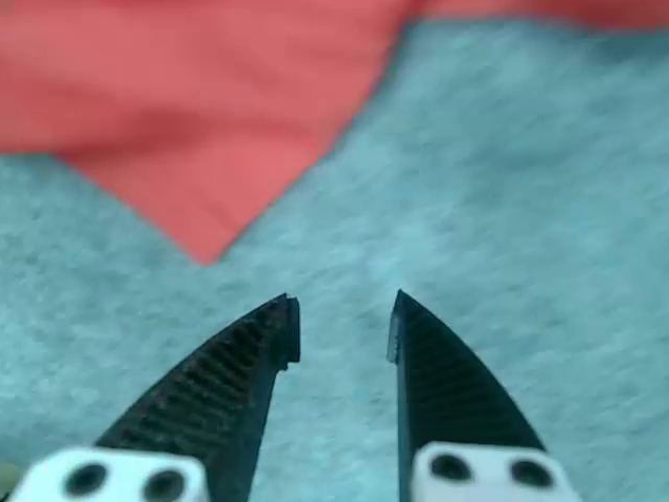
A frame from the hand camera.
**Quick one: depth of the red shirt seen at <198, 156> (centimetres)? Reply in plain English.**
14.9 centimeters from the camera.

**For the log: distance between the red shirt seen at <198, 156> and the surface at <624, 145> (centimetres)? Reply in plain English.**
13.0 centimeters

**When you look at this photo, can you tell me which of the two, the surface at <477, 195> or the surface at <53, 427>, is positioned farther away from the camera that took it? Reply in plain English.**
Probably the surface at <53, 427>.

